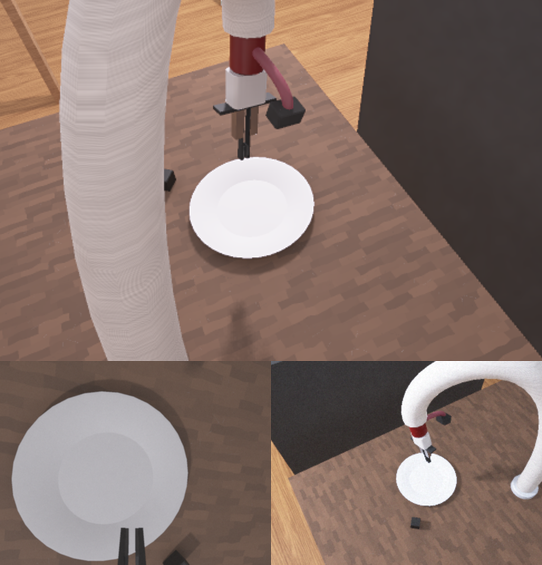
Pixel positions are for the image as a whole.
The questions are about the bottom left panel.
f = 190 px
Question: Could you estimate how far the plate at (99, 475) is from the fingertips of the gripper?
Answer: 12.8 centimeters

